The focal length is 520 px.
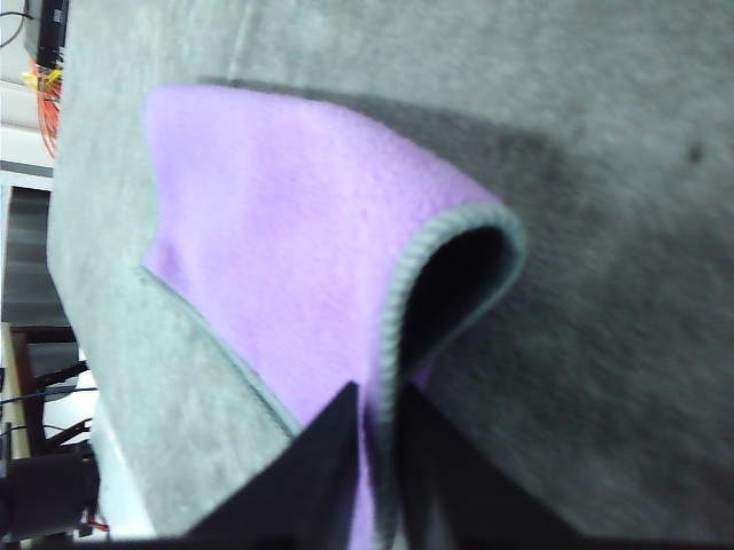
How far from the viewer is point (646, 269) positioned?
97mm

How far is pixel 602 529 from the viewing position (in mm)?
101

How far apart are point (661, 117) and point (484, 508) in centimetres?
7.5

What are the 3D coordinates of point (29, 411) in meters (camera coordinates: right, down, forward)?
(-0.637, 0.254, 0.952)

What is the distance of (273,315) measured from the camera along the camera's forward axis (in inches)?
7.55

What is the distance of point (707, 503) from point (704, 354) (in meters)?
0.025

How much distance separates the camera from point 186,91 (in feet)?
0.790

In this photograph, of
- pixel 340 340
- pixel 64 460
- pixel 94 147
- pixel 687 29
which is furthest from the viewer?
pixel 94 147

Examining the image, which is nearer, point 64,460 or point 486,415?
point 486,415

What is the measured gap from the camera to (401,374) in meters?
0.113

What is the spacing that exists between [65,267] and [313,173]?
0.515 meters

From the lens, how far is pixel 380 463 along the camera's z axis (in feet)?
0.344

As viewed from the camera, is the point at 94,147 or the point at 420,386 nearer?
the point at 420,386

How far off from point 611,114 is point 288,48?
14.3 cm

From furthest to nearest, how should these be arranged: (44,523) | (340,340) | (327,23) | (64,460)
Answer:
(64,460), (44,523), (327,23), (340,340)

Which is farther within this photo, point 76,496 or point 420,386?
point 76,496

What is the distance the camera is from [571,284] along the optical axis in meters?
0.108

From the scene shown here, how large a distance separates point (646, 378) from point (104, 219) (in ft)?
1.468

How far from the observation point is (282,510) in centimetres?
7.2

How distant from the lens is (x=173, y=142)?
252 millimetres

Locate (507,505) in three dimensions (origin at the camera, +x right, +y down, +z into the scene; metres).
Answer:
(0.018, 0.033, 0.073)

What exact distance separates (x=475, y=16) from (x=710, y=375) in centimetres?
9.8

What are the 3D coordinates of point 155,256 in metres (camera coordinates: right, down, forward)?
(-0.120, -0.009, 0.281)
